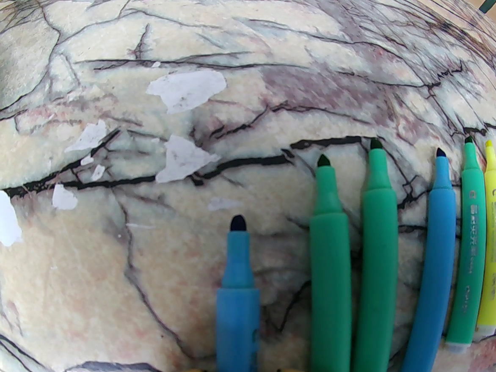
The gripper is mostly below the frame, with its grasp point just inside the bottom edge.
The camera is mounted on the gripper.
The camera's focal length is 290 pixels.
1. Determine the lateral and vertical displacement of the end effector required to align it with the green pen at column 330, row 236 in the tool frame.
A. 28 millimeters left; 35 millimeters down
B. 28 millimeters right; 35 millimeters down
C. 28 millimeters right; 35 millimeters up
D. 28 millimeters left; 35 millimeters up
C. 28 millimeters right; 35 millimeters up
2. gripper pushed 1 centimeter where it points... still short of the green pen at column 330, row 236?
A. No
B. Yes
B. Yes
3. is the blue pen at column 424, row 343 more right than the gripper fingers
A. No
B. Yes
B. Yes
